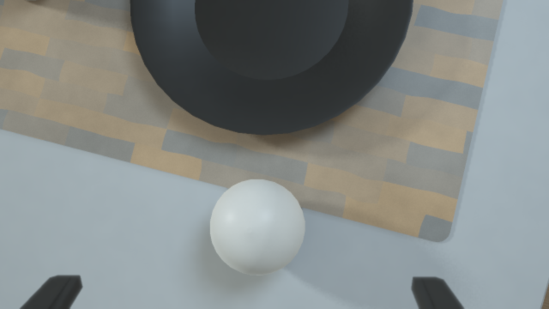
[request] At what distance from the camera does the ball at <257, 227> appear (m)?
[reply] 0.282 metres
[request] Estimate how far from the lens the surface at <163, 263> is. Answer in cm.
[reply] 35.6 centimetres
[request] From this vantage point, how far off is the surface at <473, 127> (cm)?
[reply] 33.7 centimetres
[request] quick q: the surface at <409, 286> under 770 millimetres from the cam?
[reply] Yes
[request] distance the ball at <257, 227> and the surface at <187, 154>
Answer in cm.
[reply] 10.9 centimetres
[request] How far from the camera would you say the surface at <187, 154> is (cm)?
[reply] 36.0 centimetres
